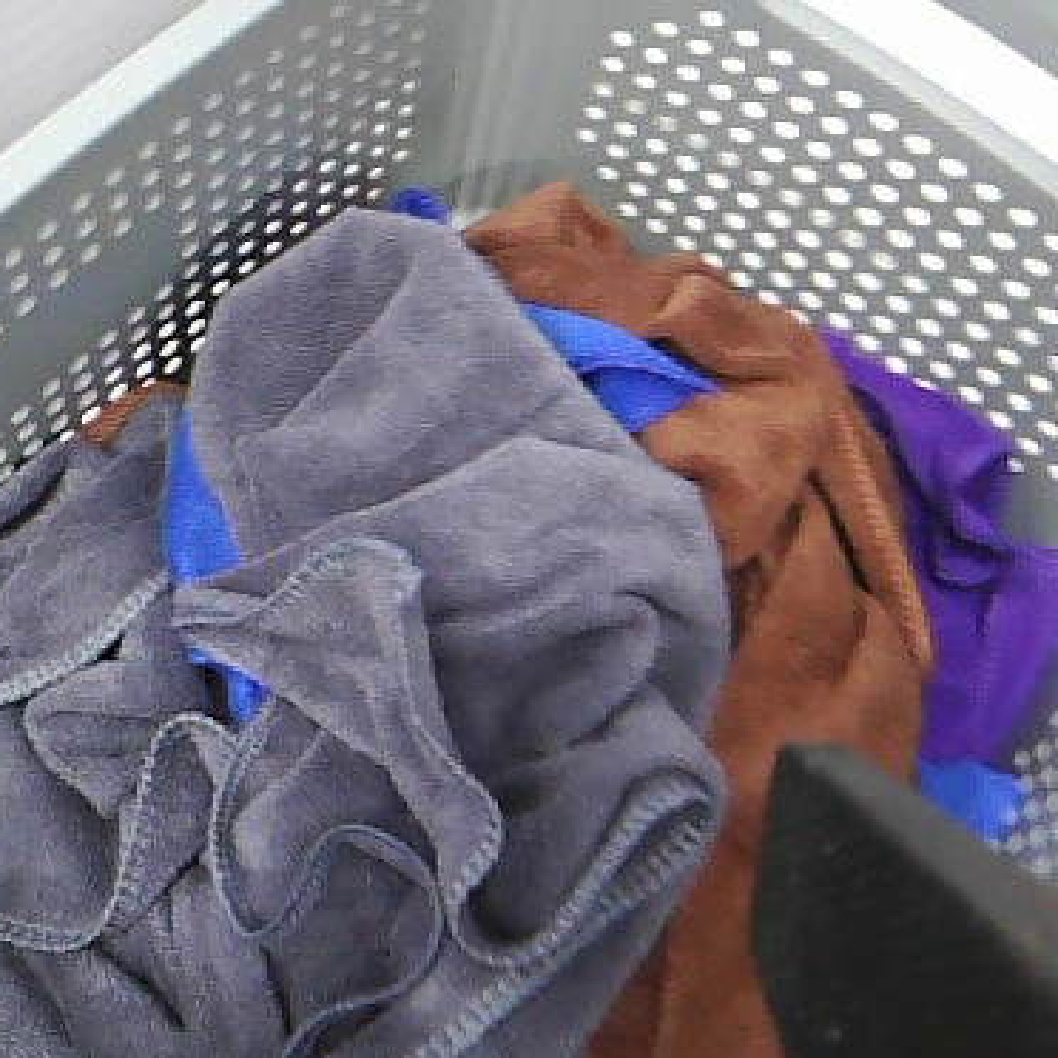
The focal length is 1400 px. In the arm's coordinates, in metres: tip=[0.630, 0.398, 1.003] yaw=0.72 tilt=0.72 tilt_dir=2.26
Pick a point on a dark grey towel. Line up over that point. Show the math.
Dark grey towel: at (277, 971)
Where the gripper would land: (271, 949)
Offset right in the picture ≈ 0.002 m
Offset up in the picture ≈ -0.004 m
Picture right, in the arm's axes = (cos(yaw), sin(yaw)) = (cos(0.72), sin(0.72)) = (0.752, 0.659)
Picture up, in the arm's axes = (-sin(yaw), cos(yaw)) = (-0.659, 0.752)
Move = offset right × picture right + offset up × picture up = 0.002 × (0.752, 0.659) + (-0.004) × (-0.659, 0.752) = (0.004, -0.002) m
Target = tip + move = (0.630, 0.398) + (0.004, -0.002) = (0.634, 0.396) m
Distance to move = √(0.004² + (-0.002)²) = 0.004 m
Already lined up (within 0.02 m)? 0.004 < 0.02, so yes
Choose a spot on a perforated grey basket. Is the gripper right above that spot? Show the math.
Perforated grey basket: at (484, 32)
Where the gripper would land: (271, 949)
Offset right in the picture ≈ 0.055 m
Offset up in the picture ≈ 0.248 m
Picture right, in the arm's axes = (cos(yaw), sin(yaw)) = (cos(0.72), sin(0.72)) = (0.752, 0.659)
Picture up, in the arm's axes = (-sin(yaw), cos(yaw)) = (-0.659, 0.752)
Move = offset right × picture right + offset up × picture up = 0.055 × (0.752, 0.659) + 0.248 × (-0.659, 0.752) = (-0.122, 0.223) m
Target = tip + move = (0.630, 0.398) + (-0.122, 0.223) = (0.508, 0.621) m
Distance to move = √((-0.122)² + 0.223²) = 0.254 m
Lined up (within 0.02 m)? 0.254 ≥ 0.02, so no
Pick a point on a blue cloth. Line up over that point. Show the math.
Blue cloth: at (976, 794)
Where the gripper would land: (271, 949)
Offset right in the picture ≈ 0.179 m
Offset up in the picture ≈ 0.041 m
Picture right, in the arm's axes = (cos(yaw), sin(yaw)) = (cos(0.72), sin(0.72)) = (0.752, 0.659)
Picture up, in the arm's axes = (-sin(yaw), cos(yaw)) = (-0.659, 0.752)
Move = offset right × picture right + offset up × picture up = 0.179 × (0.752, 0.659) + 0.041 × (-0.659, 0.752) = (0.108, 0.149) m
Target = tip + move = (0.630, 0.398) + (0.108, 0.149) = (0.738, 0.547) m
Distance to move = √(0.108² + 0.149²) = 0.184 m
Already lined up (within 0.02 m)? 0.184 ≥ 0.02, so no
